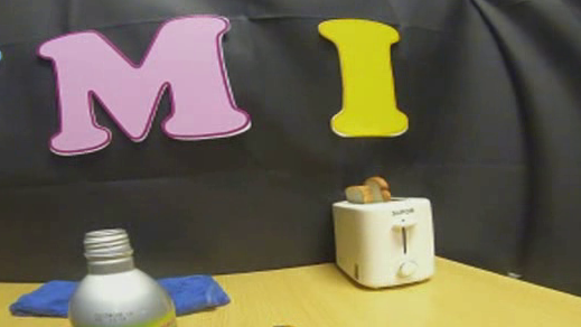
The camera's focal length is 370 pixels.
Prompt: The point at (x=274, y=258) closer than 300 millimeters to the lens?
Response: Nope

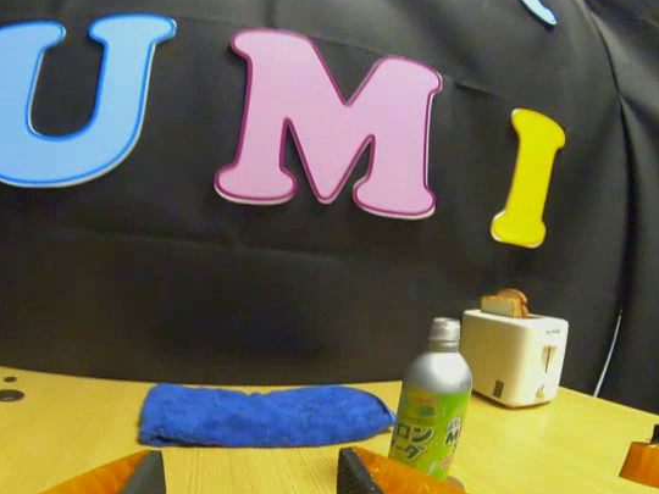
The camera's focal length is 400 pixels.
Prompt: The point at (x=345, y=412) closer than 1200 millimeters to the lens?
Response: Yep

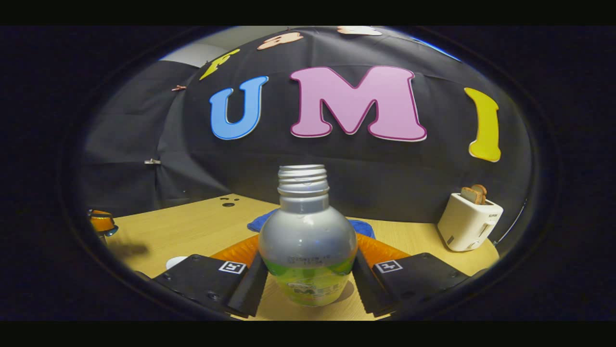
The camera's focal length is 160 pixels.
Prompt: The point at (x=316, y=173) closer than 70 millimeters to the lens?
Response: Nope

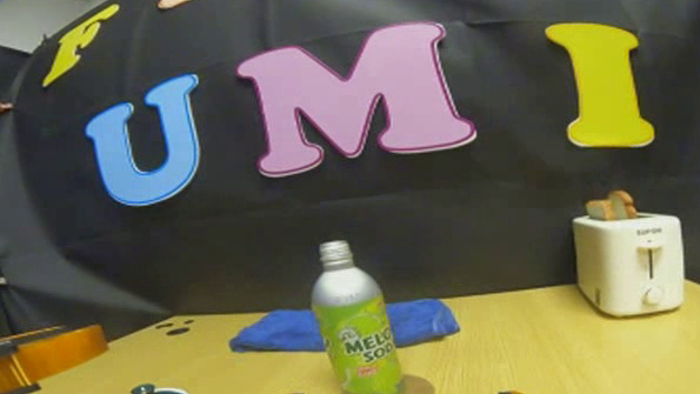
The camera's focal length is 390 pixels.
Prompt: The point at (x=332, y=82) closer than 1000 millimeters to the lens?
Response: Yep

